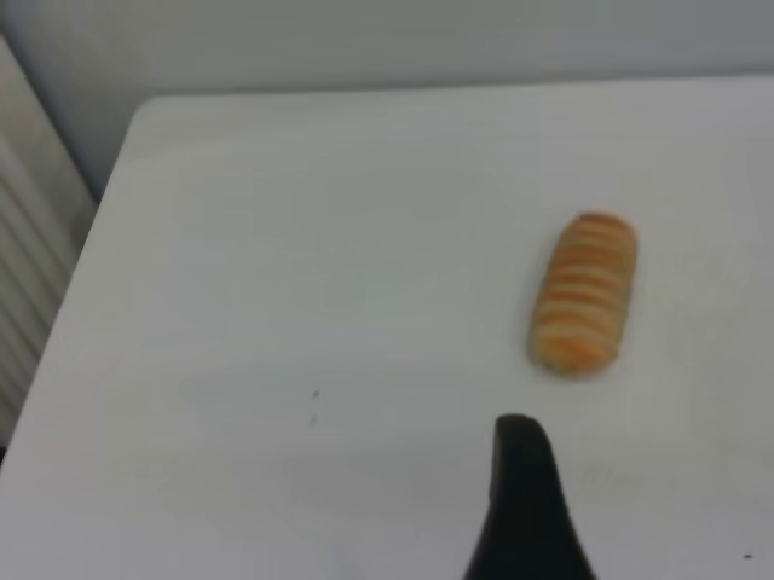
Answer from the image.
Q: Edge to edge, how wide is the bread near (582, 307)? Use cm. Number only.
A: 6.3
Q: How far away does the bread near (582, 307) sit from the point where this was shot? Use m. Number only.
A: 0.534
